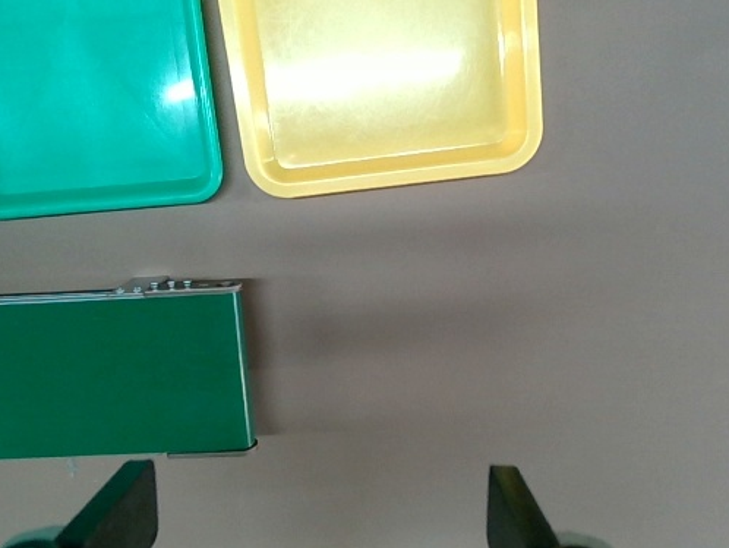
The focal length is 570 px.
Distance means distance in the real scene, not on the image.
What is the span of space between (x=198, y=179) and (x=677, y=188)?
1.474 ft

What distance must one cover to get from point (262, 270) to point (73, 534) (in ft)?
1.450

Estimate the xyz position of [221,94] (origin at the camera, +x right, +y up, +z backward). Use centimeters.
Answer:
(-12.9, 16.3, -51.2)

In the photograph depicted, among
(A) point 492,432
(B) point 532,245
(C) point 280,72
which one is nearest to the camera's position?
(C) point 280,72

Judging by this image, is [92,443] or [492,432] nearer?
[92,443]

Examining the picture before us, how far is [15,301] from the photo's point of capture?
0.490 m

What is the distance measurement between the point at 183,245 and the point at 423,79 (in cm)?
27.4

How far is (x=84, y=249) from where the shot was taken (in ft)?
1.798

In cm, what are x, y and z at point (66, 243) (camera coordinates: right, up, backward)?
(-28.9, 2.9, -54.7)

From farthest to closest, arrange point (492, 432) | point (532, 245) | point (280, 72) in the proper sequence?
point (492, 432), point (532, 245), point (280, 72)

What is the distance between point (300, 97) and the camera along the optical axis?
514mm

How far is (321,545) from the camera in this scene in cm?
62.2

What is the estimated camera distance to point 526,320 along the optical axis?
561 millimetres

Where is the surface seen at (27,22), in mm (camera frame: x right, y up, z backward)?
(-302, 225, -502)

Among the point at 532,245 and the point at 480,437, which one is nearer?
the point at 532,245

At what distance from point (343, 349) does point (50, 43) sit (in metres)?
0.391

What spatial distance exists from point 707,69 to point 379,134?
302 mm

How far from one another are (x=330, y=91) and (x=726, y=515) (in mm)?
611

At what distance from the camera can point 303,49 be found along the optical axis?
1.652 ft

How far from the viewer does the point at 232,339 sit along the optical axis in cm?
50.1

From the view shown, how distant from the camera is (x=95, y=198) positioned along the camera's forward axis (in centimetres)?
52.2

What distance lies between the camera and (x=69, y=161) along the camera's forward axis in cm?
52.9
